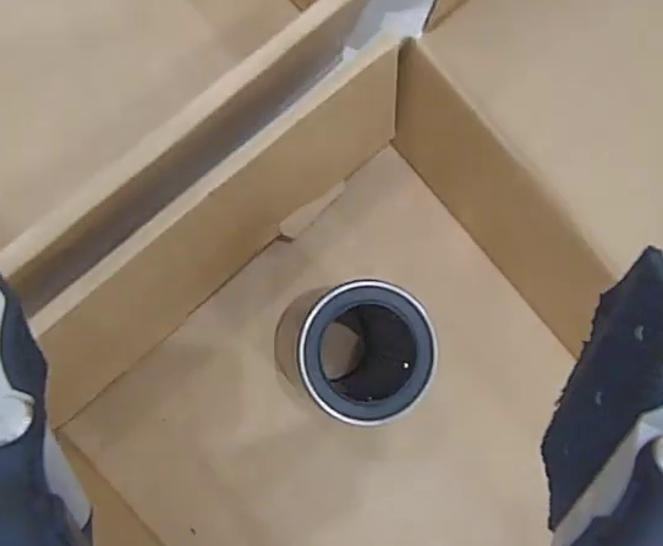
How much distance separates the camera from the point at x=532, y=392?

285 mm

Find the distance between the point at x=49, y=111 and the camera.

253 mm

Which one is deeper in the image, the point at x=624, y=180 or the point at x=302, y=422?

The point at x=302, y=422

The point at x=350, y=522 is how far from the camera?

269 mm

